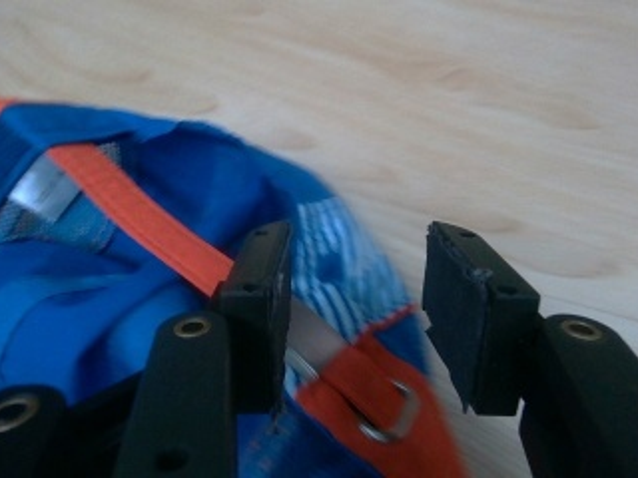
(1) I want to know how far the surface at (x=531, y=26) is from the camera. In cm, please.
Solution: 19.9 cm
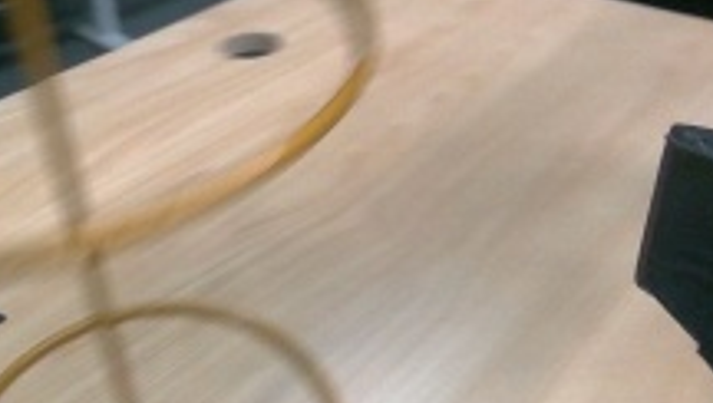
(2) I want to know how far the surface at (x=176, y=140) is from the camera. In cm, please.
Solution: 45.6 cm
